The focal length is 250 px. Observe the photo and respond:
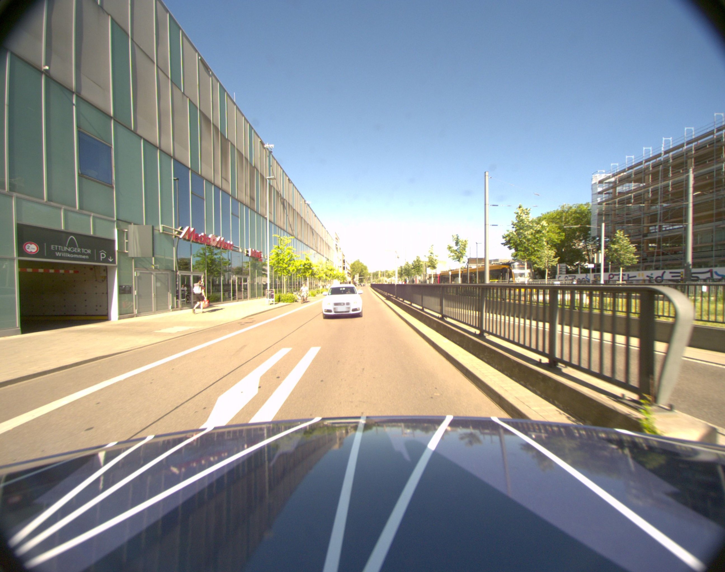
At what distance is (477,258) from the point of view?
76.7ft

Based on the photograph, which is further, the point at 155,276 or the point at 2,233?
the point at 155,276

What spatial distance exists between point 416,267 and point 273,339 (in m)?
37.8

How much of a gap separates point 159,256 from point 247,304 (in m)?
7.94

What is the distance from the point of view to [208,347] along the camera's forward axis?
7705 mm

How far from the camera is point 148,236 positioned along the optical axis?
39.1 feet

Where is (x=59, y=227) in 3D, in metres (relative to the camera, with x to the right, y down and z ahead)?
(-11.32, -2.27, 9.47)

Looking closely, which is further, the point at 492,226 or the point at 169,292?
the point at 492,226

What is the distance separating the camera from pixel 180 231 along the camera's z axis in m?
15.9

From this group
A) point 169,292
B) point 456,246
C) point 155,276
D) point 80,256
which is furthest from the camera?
point 456,246

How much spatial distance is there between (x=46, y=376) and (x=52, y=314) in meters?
10.7

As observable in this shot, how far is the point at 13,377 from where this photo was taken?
5.16 metres

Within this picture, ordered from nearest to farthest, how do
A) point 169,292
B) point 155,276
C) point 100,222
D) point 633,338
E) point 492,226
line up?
point 633,338
point 100,222
point 155,276
point 169,292
point 492,226

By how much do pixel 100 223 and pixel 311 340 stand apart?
10980mm

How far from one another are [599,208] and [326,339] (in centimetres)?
6380

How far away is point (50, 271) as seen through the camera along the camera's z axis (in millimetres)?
12041

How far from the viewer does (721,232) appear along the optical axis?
31862 mm

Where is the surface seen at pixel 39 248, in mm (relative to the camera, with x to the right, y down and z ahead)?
(-11288, -1405, 8870)

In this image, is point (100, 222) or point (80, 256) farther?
point (100, 222)

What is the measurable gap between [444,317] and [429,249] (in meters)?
28.9

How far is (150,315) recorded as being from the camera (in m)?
13.5

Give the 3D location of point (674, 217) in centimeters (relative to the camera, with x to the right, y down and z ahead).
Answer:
(5046, -1164, 4140)

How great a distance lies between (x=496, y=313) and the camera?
4.29 meters
